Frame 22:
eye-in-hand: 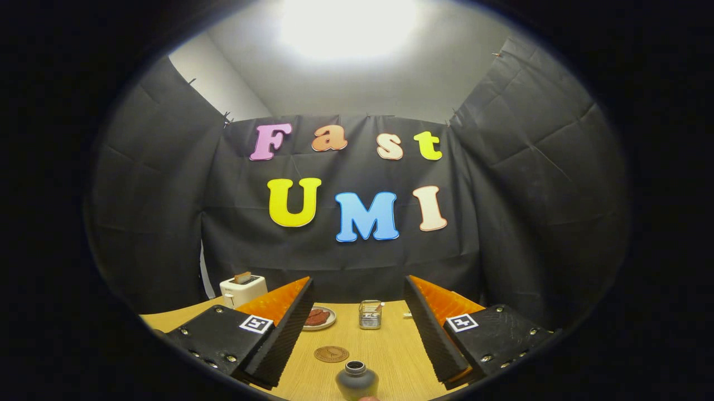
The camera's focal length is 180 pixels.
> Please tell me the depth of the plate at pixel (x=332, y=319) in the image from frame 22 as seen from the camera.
~51.7 centimetres
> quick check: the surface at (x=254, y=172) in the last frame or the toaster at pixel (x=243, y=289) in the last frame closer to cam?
the toaster at pixel (x=243, y=289) in the last frame
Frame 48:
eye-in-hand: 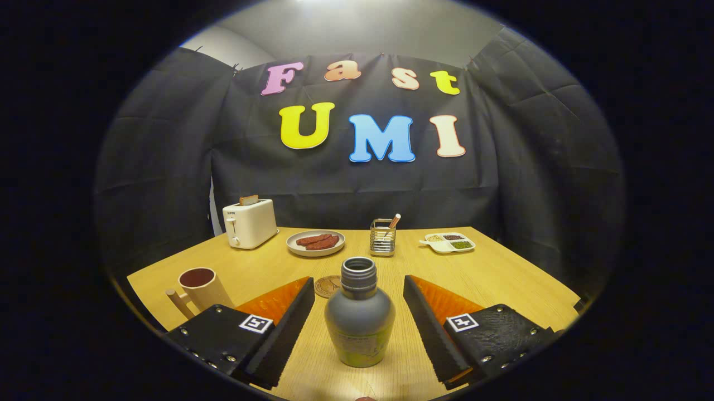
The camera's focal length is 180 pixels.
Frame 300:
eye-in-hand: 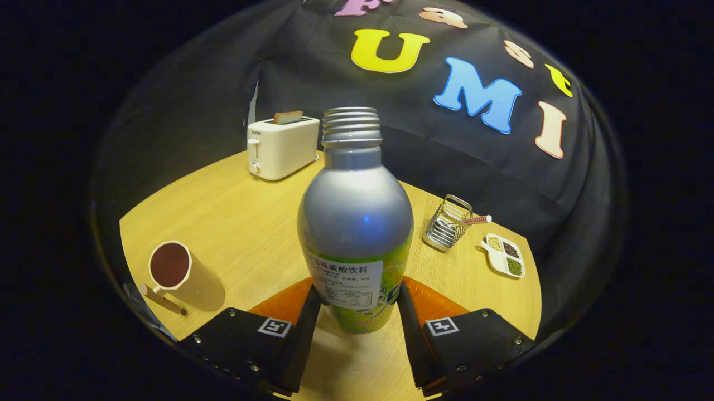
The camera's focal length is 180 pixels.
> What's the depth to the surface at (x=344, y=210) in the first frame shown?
~95.5 centimetres
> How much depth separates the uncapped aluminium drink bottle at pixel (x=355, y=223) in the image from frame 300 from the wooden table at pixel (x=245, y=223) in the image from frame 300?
~25.2 centimetres
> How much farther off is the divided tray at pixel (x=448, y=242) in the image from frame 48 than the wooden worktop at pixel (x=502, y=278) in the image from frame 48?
~22.2 centimetres
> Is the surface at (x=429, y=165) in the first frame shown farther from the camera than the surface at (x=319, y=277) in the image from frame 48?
yes
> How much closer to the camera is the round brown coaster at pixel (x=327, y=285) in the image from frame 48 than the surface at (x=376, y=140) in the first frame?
75.5 centimetres
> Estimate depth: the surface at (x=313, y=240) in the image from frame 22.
~91.7 centimetres
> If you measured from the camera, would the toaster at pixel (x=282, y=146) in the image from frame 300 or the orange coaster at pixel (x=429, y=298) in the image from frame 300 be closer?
the orange coaster
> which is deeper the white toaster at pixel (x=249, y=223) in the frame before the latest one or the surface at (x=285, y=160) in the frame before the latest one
the surface at (x=285, y=160) in the frame before the latest one
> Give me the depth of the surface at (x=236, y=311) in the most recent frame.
~6.7 centimetres
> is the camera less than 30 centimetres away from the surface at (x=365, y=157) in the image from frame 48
no
